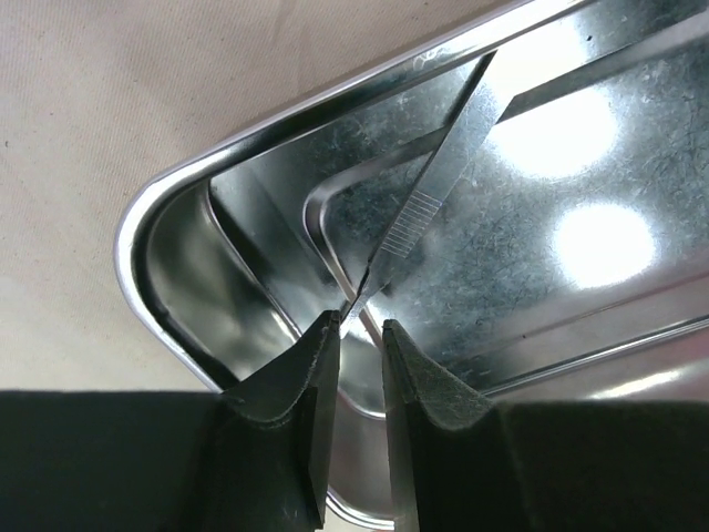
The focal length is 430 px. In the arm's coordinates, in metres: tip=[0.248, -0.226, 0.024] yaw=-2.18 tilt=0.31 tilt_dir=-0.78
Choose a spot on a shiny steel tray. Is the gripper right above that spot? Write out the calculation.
Shiny steel tray: at (555, 283)
Where the gripper would land: (358, 304)
Gap right in the image ≈ 0.071 m
Gap up in the image ≈ 0.010 m
Image right, in the arm's axes = (cos(yaw), sin(yaw)) = (cos(-2.18), sin(-2.18)) = (-0.572, -0.820)
Image up, in the arm's axes = (-sin(yaw), cos(yaw)) = (0.820, -0.572)
Move = gap right * image right + gap up * image up = 0.071 * (-0.572, -0.820) + 0.010 * (0.820, -0.572) = (-0.032, -0.064) m
Target = tip + move = (0.248, -0.226) + (-0.032, -0.064) = (0.216, -0.290) m
Length of the move = sqrt((-0.032)^2 + (-0.064)^2) = 0.072 m
Lined up (within 0.02 m)? 0.072 >= 0.02, so no
